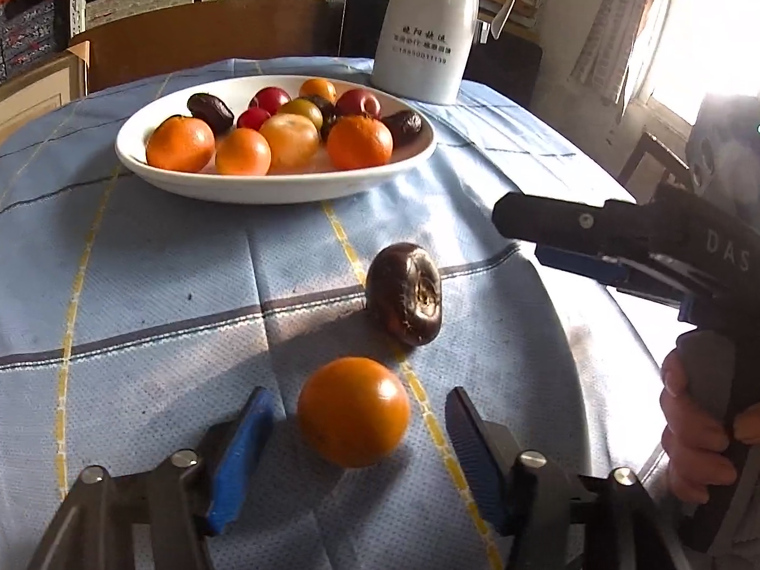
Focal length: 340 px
Question: The gripper's maximum opening is 8.1 centimetres. Is the small orange at (x=353, y=405) too wide to go between the fingers?
A) No
B) Yes
Answer: A)

Question: Starting at the small orange at (x=353, y=405) in the picture, would you move down or up to reach the red fruit at (x=362, y=102)?
A) down
B) up
Answer: B)

Question: The white plate at (x=323, y=183) is staying where it is; to get the red fruit at (x=362, y=102) there, must it go farther from the camera or closer to it?
A) farther
B) closer
Answer: B)

Question: camera frame: the location of the white plate at (x=323, y=183) relative to the small orange at (x=353, y=405), as left/right, up/down, forward/back distances?
A) 1.7 centimetres to the left, 9.3 centimetres up, 6.7 centimetres forward
B) 1.7 centimetres to the left, 9.3 centimetres down, 6.7 centimetres forward
Answer: A)

